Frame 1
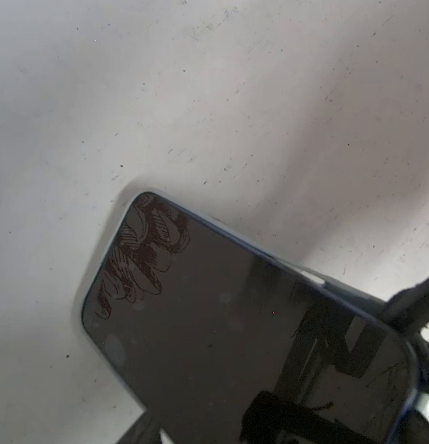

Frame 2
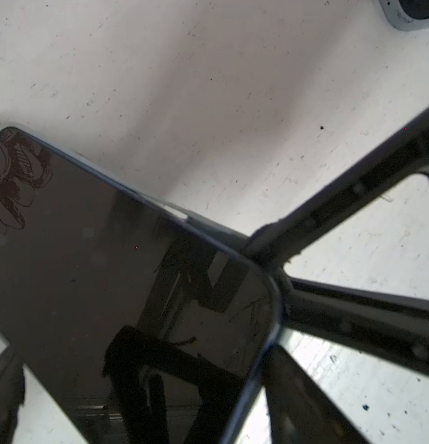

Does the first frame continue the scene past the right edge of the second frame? no
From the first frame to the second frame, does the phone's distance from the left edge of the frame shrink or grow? shrink
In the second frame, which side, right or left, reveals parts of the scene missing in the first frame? right
